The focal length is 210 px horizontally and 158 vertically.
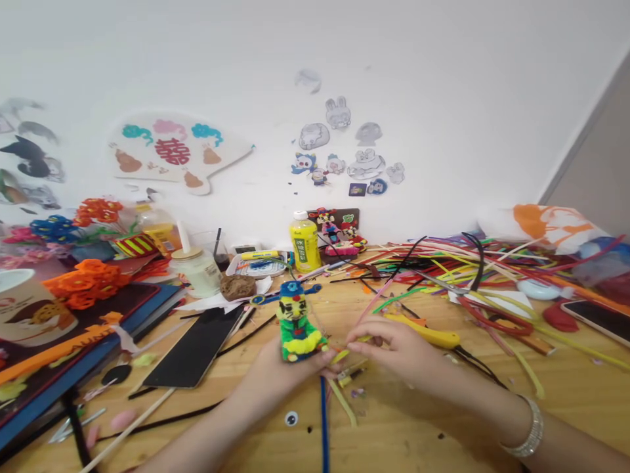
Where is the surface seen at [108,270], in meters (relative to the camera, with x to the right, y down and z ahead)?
(-0.407, 0.090, 0.446)

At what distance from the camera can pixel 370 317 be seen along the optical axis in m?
0.259

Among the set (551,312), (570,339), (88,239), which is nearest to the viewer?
(570,339)

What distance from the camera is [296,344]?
214 millimetres

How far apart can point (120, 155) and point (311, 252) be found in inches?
19.93

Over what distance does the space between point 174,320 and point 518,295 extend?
25.91 inches

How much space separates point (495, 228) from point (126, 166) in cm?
95.5

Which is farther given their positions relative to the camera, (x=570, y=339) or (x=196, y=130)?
(x=196, y=130)

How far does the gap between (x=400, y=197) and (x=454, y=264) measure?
0.262 m

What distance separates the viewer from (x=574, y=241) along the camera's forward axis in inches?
15.30

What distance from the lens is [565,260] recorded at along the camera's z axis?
17.91 inches

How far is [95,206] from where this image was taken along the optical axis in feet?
1.686

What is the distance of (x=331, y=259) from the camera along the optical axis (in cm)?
53.6

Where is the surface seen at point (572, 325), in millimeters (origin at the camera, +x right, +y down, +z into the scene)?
(424, 194, 317)

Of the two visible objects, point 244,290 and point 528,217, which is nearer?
point 244,290

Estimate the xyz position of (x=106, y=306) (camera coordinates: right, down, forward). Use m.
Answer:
(-0.405, 0.181, 0.440)

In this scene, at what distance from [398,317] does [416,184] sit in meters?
0.437

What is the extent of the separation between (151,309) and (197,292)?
0.267ft

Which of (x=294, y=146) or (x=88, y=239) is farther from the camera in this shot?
(x=88, y=239)

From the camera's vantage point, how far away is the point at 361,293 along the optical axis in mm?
436

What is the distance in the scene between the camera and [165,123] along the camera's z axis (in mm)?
447

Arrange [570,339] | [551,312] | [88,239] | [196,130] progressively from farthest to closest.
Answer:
[88,239] → [196,130] → [551,312] → [570,339]

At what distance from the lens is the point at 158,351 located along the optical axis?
340mm
